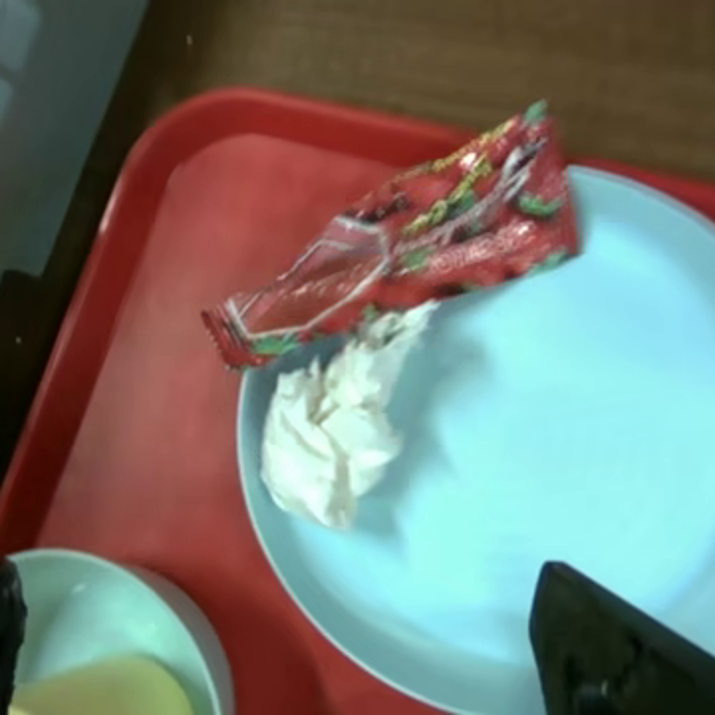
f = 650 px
How far does the white plate @ (610,410) lie from the point of view of this shot? Tell me briefly.

22.3 centimeters.

Find the left/right offset of the white plate @ (610,410) relative to the tips of the gripper. Tell me briefly.

11.5 centimeters to the right, more or less.

Is the separation between the red foil wrapper @ (465,225) and the tool tip below 30 centimeters?

yep

